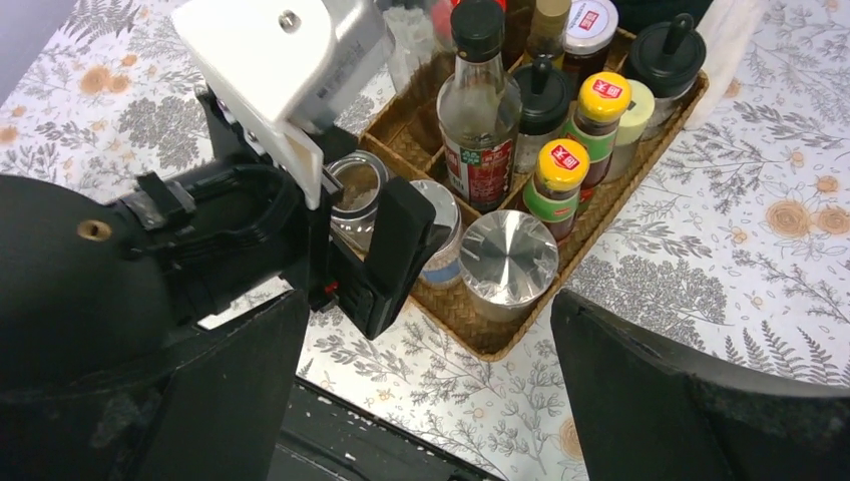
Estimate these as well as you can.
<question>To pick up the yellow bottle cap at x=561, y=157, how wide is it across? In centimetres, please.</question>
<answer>3.1 centimetres</answer>
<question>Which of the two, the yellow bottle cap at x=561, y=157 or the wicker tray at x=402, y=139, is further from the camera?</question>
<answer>The wicker tray</answer>
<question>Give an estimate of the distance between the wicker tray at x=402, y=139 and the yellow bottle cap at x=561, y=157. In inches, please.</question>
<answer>10.6 inches</answer>
